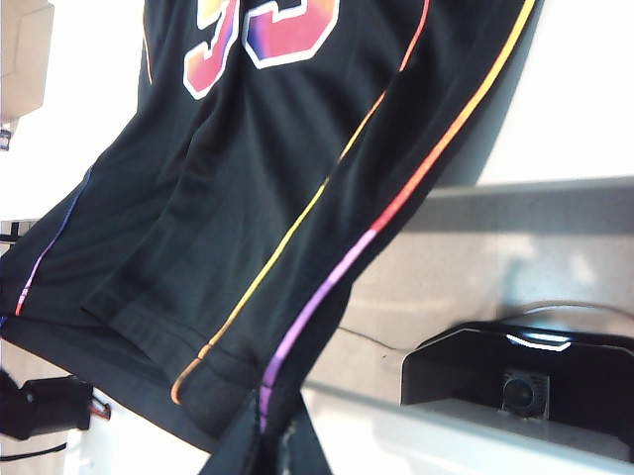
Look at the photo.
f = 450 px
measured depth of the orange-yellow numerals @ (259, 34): 35.2 cm.
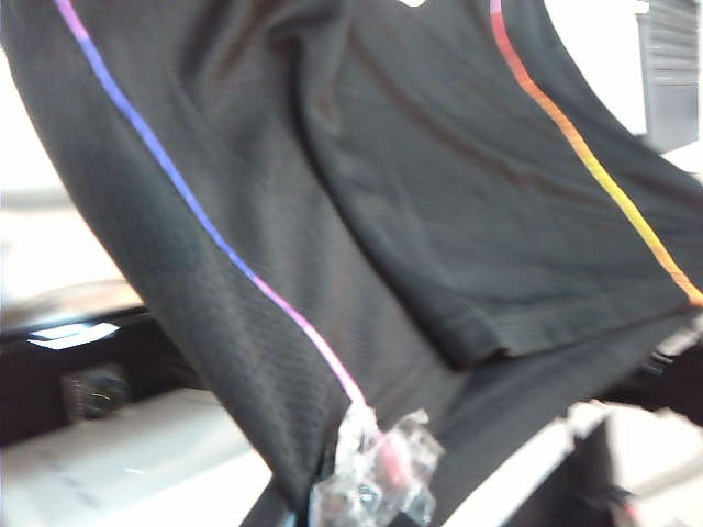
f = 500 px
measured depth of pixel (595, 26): 53.8 cm.
